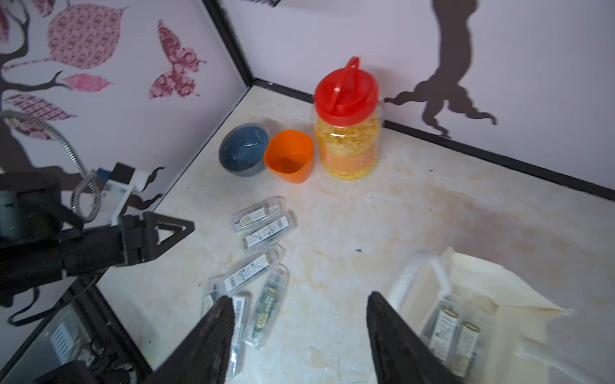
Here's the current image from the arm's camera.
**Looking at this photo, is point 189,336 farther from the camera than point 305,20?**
No

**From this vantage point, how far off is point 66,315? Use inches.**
Roughly 20.9 inches

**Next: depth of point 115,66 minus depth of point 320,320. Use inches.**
Roughly 3.2 inches

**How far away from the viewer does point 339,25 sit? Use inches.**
Roughly 18.5 inches

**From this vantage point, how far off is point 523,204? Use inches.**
Roughly 16.5 inches

